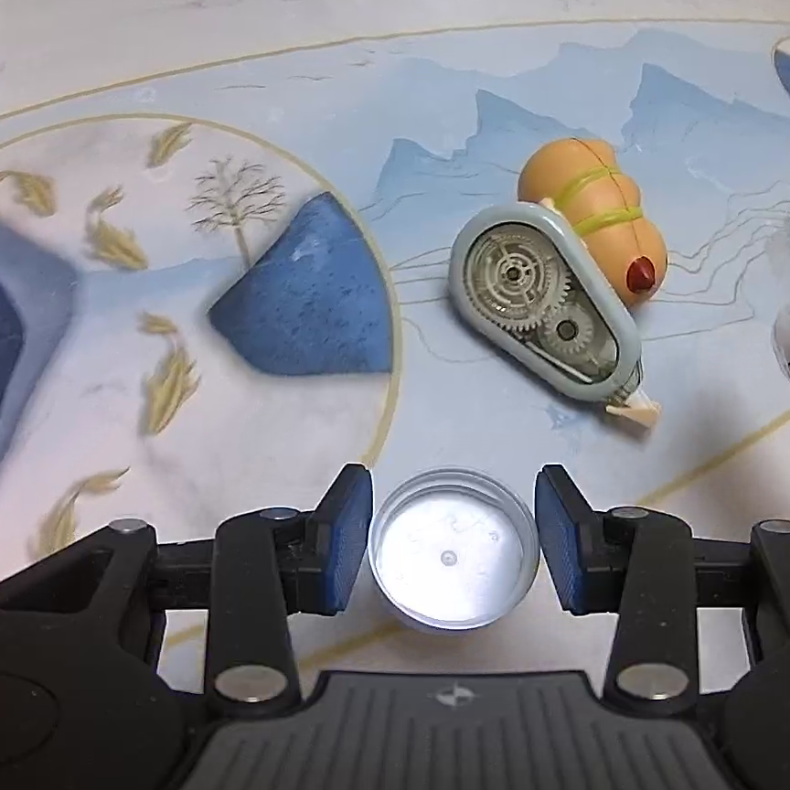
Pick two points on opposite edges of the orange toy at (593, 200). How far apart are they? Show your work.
Actual size ≈ 7.3 cm
Endpoints: (540, 147), (666, 273)
Size in pixels = √((666 - 540)² + (273 - 147)²) = 178 px
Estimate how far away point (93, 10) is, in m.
0.352
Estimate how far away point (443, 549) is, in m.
0.149
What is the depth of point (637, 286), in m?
0.254
